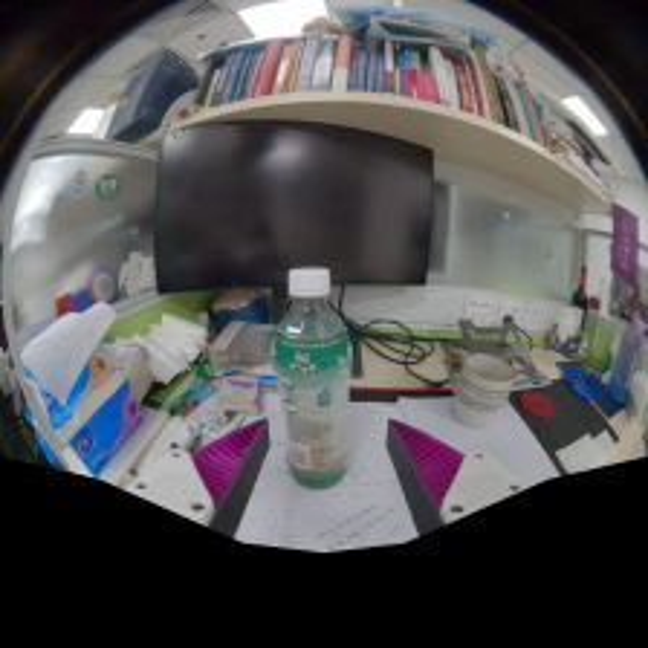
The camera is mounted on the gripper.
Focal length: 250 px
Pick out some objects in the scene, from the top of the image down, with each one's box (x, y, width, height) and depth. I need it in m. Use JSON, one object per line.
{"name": "black computer monitor", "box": [153, 122, 281, 170], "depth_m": 0.386}
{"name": "clear plastic bottle", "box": [272, 269, 81, 220], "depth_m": 0.167}
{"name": "white paper sheet", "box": [237, 393, 180, 160], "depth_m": 0.196}
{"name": "white paper sheet", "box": [399, 396, 159, 93], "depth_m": 0.254}

